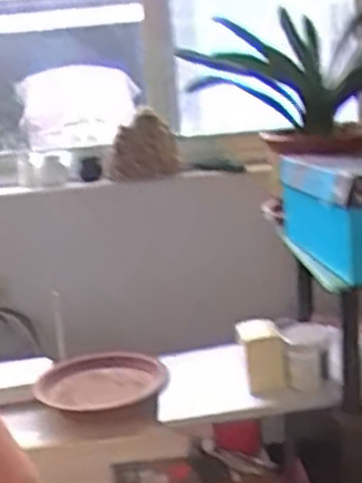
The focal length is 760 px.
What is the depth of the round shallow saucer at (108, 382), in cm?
141.9
